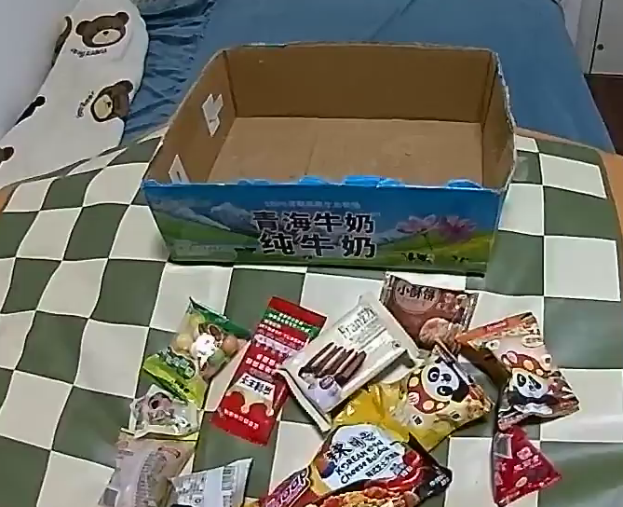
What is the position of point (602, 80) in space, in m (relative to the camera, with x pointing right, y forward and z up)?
(1.002, 1.839, 0.660)

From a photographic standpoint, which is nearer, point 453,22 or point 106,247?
point 106,247

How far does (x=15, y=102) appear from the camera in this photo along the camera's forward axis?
1.409 meters

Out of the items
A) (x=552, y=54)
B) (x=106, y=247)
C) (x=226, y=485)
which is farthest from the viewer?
(x=552, y=54)

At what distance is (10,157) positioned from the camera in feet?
4.165

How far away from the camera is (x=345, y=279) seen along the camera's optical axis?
54.6cm

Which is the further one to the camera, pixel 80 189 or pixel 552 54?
pixel 552 54

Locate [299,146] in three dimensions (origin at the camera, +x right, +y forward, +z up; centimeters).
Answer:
(-1.7, 66.9, 12.4)

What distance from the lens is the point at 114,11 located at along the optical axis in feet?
5.109

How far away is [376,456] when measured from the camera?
43.8 cm

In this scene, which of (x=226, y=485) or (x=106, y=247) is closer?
(x=226, y=485)

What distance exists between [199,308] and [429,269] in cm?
22.0

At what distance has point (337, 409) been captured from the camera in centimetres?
48.0

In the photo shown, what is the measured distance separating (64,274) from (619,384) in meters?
0.579

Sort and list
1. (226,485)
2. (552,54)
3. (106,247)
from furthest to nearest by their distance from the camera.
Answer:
1. (552,54)
2. (106,247)
3. (226,485)

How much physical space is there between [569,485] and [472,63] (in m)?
0.454

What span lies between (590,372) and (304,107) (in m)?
0.447

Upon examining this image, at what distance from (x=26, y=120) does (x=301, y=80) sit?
1.036 metres

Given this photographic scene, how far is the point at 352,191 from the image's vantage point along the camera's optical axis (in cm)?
46.7

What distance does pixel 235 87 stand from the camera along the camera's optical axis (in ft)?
2.257

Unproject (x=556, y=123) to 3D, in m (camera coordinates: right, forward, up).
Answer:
(0.500, 1.125, 0.288)

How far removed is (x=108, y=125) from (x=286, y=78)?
86.8 cm

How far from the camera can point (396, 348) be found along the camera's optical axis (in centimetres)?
48.2
